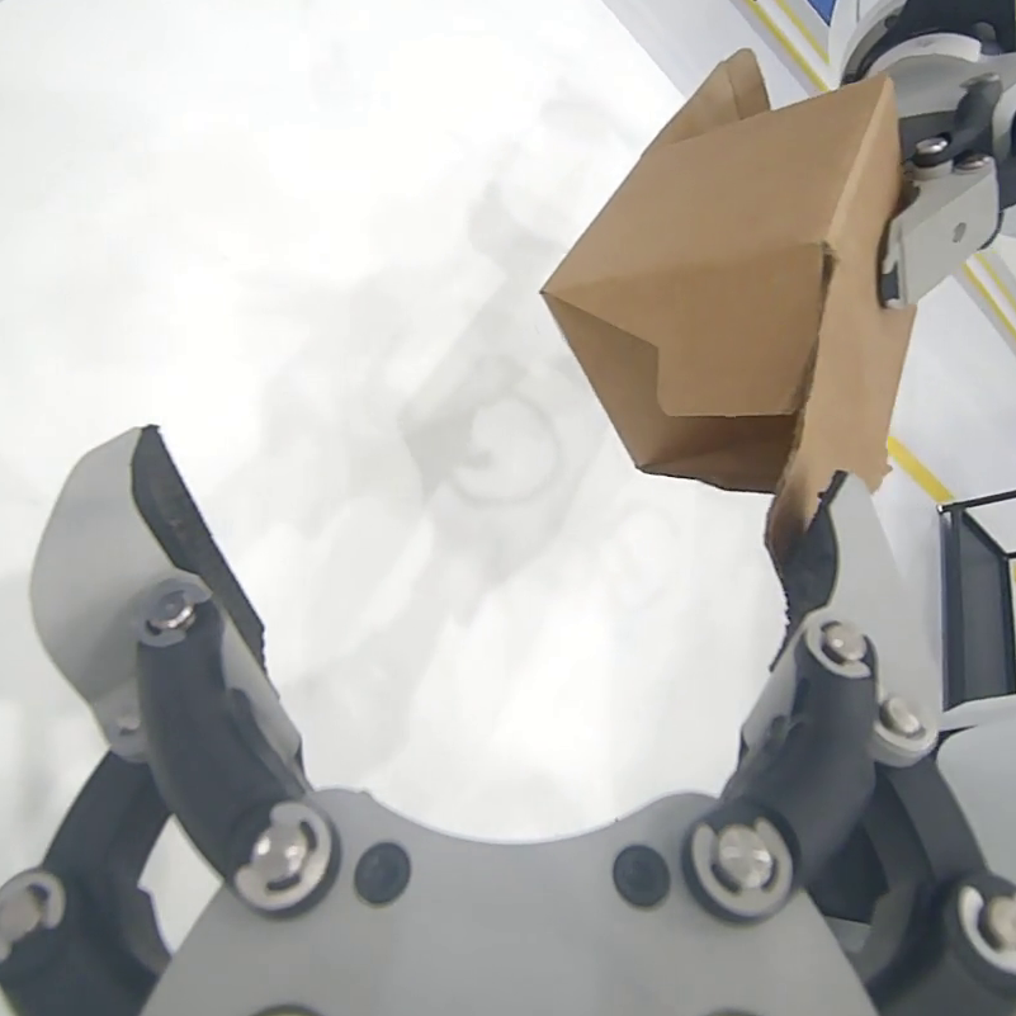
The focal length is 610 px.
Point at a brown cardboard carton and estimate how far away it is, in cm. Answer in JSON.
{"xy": [731, 331], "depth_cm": 14.7}
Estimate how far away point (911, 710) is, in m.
0.080
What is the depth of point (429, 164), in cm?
34.8
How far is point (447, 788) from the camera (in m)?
0.253
